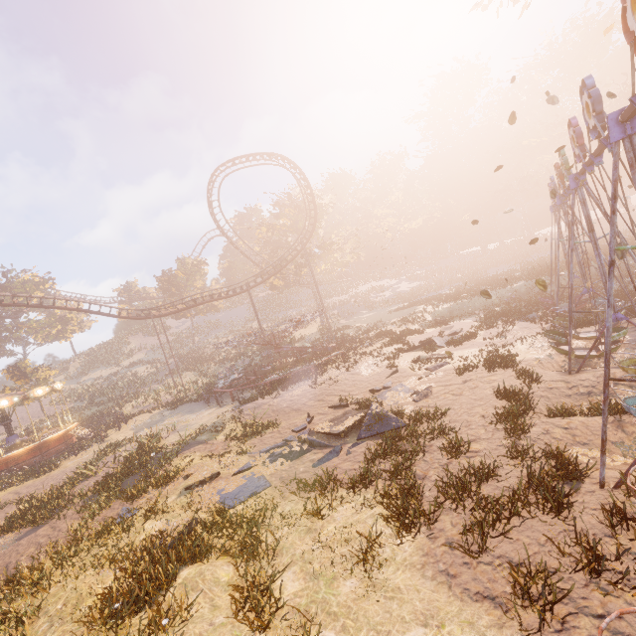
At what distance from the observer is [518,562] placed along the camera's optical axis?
504 centimetres

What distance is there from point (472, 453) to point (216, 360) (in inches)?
1710

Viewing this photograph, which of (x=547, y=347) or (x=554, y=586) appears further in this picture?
(x=547, y=347)

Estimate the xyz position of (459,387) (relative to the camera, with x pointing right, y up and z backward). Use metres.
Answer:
(5.64, -2.75, -12.66)

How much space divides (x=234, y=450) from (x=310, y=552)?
7.77m

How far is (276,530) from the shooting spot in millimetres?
7660

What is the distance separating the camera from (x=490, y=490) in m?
6.73

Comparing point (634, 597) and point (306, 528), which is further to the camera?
point (306, 528)

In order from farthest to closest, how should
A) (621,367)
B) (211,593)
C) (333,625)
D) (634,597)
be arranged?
(621,367), (211,593), (333,625), (634,597)

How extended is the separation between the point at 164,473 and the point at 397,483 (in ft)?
29.2

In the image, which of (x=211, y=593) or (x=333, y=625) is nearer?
(x=333, y=625)

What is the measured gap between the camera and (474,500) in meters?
6.57

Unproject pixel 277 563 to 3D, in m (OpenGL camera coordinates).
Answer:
(-0.84, -5.11, -6.61)

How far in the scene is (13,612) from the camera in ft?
22.6

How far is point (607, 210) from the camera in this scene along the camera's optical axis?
7769 centimetres

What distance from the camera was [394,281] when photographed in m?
68.5

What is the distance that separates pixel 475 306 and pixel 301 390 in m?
18.1

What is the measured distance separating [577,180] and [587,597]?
10.5 m

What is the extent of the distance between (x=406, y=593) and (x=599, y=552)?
9.43ft

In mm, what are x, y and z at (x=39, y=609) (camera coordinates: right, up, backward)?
(-5674, -5937, -6473)

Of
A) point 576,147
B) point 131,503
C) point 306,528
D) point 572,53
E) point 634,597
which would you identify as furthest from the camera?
point 572,53

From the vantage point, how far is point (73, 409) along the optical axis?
38.6m

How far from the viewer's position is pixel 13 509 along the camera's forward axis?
14.5 metres
